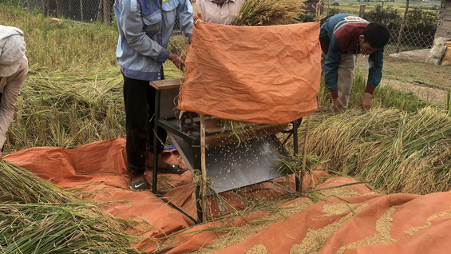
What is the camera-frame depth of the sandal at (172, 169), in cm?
337.9
